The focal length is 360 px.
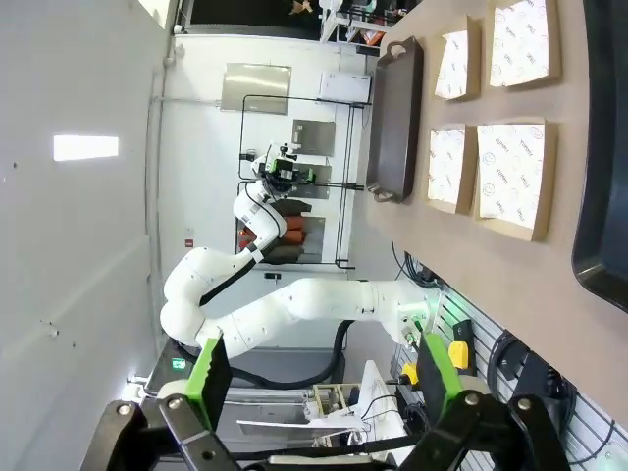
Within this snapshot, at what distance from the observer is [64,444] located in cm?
182.7

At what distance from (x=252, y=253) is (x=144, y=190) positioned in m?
3.480

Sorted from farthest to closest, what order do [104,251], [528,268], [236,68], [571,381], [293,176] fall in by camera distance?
[236,68], [104,251], [293,176], [528,268], [571,381]

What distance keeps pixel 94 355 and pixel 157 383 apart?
1717mm

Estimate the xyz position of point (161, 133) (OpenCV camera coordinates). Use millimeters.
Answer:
(-2008, -1443, 4185)

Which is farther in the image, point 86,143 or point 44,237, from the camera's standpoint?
point 86,143

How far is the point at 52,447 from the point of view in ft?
5.447

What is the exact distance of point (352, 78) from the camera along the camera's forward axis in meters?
4.191

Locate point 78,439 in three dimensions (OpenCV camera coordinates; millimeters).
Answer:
(-1876, 1535, 2053)

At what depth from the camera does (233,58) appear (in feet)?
13.615

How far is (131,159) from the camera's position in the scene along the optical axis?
340.8 cm

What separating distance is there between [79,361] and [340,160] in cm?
369.6

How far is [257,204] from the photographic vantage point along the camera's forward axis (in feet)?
3.391

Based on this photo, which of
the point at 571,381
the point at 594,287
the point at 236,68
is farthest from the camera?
the point at 236,68

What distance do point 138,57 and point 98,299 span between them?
257.5 centimetres

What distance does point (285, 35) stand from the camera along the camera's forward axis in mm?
4283

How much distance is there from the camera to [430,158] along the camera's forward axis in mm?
631

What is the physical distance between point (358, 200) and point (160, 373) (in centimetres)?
348.2

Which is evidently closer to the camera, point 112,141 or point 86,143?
point 86,143

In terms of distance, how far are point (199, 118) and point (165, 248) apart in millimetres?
1761

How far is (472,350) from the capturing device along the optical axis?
2.363ft

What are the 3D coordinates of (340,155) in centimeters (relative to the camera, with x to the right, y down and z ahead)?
(31.5, -114.6, 446.7)

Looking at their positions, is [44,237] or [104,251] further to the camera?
[104,251]
